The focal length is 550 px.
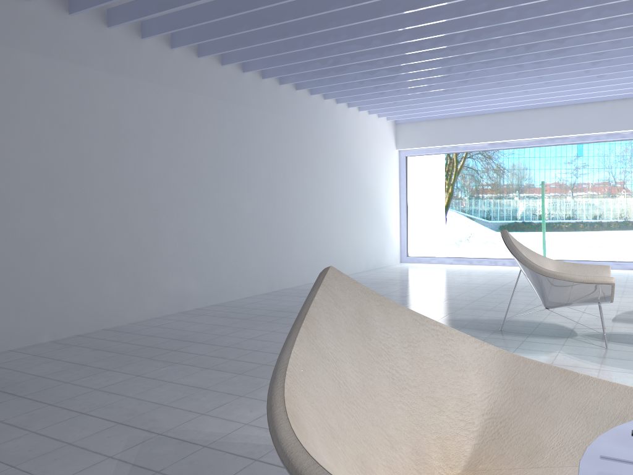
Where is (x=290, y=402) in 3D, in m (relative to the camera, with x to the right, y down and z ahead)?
(-0.05, 0.33, 1.10)

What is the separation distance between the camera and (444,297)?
5737 mm

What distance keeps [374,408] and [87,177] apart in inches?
145

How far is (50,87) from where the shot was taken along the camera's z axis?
4059 millimetres

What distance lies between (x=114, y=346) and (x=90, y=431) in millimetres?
1613

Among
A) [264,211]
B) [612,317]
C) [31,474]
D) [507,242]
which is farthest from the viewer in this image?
[264,211]

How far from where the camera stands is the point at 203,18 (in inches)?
173

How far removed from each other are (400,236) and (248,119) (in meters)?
4.54

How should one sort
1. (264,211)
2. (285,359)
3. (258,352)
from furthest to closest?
(264,211) → (258,352) → (285,359)

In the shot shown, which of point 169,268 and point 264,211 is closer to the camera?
point 169,268

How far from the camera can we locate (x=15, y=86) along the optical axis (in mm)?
3831

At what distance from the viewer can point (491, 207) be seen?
10.5 metres

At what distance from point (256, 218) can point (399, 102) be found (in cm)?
317

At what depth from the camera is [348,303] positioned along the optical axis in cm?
145

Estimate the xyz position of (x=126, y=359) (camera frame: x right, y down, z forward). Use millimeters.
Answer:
(-1208, 776, 3484)

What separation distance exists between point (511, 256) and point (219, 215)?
22.0 feet

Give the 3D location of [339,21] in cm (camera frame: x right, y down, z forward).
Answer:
(19, -179, 456)

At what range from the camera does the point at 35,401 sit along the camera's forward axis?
107 inches

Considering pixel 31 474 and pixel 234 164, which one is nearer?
pixel 31 474

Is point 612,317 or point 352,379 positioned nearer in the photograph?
point 352,379

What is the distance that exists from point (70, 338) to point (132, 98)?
205cm

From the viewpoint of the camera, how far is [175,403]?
2.65m

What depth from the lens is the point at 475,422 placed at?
1430 millimetres
